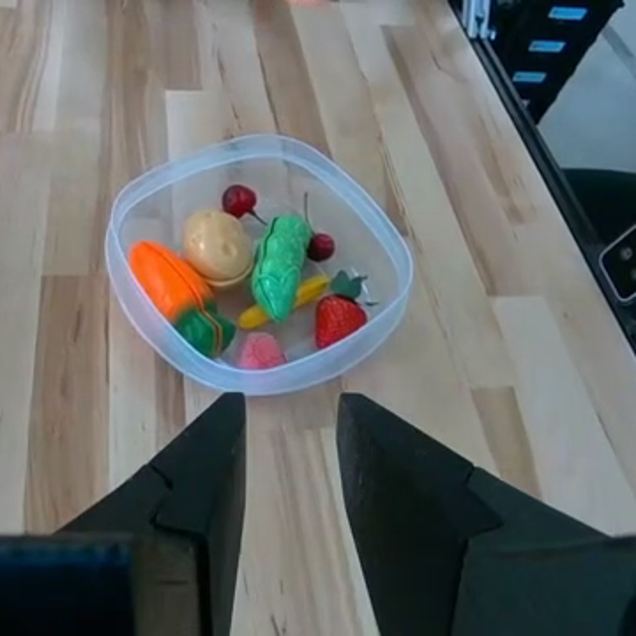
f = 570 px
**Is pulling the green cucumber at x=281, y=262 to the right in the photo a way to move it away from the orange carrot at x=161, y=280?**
yes

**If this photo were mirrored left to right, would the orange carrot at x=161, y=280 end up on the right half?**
yes

